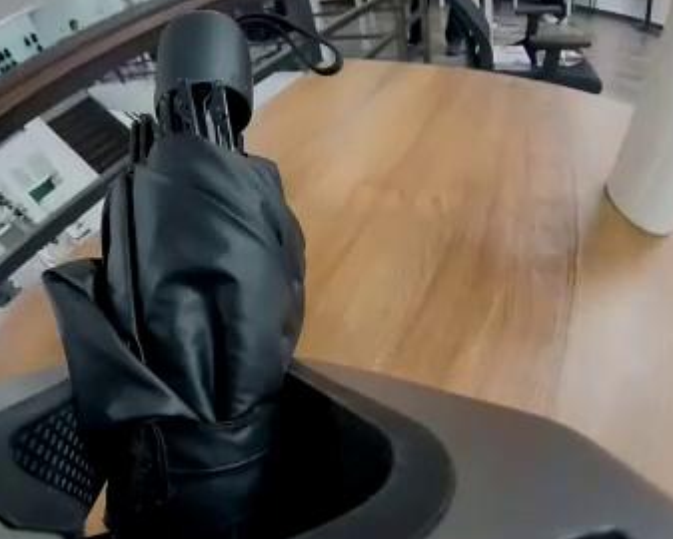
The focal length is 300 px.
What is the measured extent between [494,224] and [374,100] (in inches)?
10.84

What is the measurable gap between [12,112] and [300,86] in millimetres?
488

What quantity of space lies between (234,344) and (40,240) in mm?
495

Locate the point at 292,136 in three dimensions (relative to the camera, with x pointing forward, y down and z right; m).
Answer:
(0.400, -0.185, -0.054)

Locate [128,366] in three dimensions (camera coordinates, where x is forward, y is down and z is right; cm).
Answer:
(6.4, 2.7, -5.0)

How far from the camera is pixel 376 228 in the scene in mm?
294

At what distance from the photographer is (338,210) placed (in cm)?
30.9

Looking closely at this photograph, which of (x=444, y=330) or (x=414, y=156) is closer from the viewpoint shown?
(x=444, y=330)

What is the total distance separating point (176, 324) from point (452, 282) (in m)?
0.231

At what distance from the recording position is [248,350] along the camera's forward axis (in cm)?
7.6

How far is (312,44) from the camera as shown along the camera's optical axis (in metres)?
0.694

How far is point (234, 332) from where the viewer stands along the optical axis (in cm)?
7.4

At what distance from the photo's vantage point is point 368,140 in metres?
0.378

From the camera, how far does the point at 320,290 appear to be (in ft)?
0.850

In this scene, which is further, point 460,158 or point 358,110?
point 358,110

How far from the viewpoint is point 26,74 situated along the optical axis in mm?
197

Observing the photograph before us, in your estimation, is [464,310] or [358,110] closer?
[464,310]

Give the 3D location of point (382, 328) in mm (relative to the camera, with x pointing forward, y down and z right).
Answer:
(238, 43, 34)

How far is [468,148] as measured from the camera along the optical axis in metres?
0.356

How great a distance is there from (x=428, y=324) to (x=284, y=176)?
0.224 m

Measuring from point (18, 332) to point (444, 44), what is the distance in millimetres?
3219
